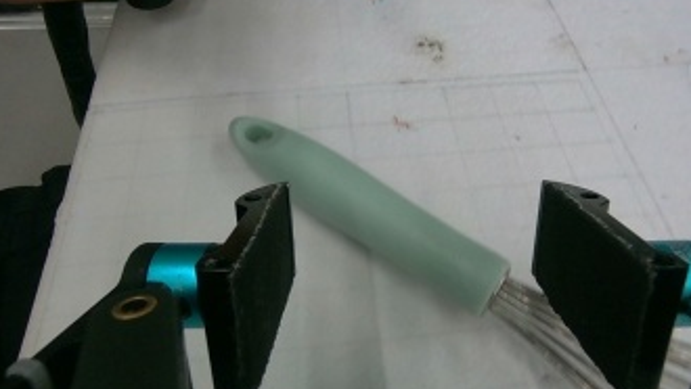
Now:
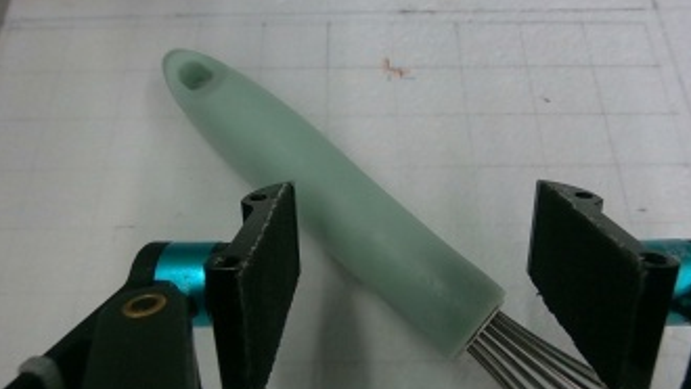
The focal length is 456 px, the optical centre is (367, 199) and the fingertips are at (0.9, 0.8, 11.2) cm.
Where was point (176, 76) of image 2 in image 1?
[243, 135]
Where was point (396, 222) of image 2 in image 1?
[425, 224]
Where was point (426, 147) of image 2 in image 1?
[434, 177]
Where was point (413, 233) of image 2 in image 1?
[437, 228]
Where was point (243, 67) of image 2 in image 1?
[291, 128]
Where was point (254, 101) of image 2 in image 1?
[305, 149]
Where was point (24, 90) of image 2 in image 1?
[112, 157]
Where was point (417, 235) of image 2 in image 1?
[440, 228]
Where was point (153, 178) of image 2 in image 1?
[226, 215]
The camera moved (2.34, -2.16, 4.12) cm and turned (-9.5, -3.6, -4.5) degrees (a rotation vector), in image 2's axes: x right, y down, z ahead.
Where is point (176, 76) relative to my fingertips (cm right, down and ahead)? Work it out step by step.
In image 1: (243, 135)
Lens distortion: small
With the camera's turn undone = (243, 135) rotated by (9.5, 3.6, 4.5) degrees = (278, 48)
Disparity in x = 278 - 176 = 102 px
Pixels from centre = 278 - 367 = -89 px
Depth = (focal length * move right - pixels from centre * move ahead) / disparity = (456 * 2.34 - (-89) * 4.12) / 102 = (1067.04 - (-366.68)) / 102 = 1433.72 / 102 = 14.1 cm
Right of the camera = (x - centre x) * depth / focal length = (176 - 367) * 14.1 / 456 = -5.9 cm
Down from the camera = (y - centre y) * depth / focal length = (76 - 199) * 14.1 / 456 = -3.8 cm
Offset = (right, down, depth) - fingertips = (-5.9, -3.8, 14.1) - (0.9, 0.8, 11.2) = (-6.8, -4.6, 2.9) cm
Between the fingers? no
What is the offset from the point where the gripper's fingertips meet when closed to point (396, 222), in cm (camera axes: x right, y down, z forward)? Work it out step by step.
In image 1: (425, 224)
Lens distortion: small
With the camera's turn undone = (425, 224) rotated by (9.5, 3.6, 4.5) degrees = (456, 154)
Disparity in y = 154 - 222 = -68 px
Pixels from centre = 154 - 199 = -45 px
Depth = (focal length * move down - pixels from centre * move ahead) / disparity = (456 * (-2.16) - (-45) * 4.12) / (-68) = (-984.96 - (-185.4)) / (-68) = -799.56 / (-68) = 11.8 cm
Right of the camera = (x - centre x) * depth / focal length = (396 - 367) * 11.8 / 456 = 0.8 cm
Down from the camera = (y - centre y) * depth / focal length = (222 - 199) * 11.8 / 456 = 0.6 cm
Offset = (right, down, depth) - fingertips = (0.8, 0.6, 11.8) - (0.9, 0.8, 11.2) = (-0.1, -0.2, 0.6) cm
Between the fingers? maybe
